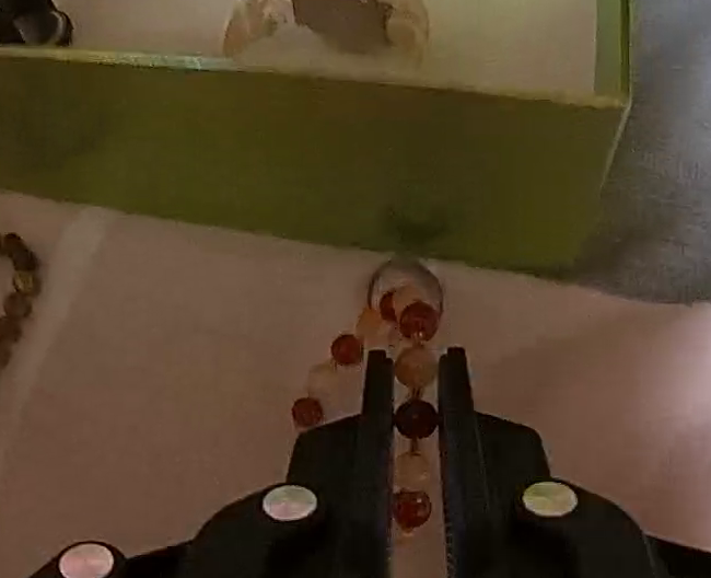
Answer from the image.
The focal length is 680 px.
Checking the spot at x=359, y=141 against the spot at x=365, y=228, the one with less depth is the spot at x=359, y=141.
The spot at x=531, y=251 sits 0.164 m from the camera.
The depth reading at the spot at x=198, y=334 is 0.181 m.
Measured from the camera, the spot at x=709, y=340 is 0.161 m away.
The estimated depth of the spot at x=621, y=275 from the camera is 0.172 m.
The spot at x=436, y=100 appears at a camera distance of 0.120 m.
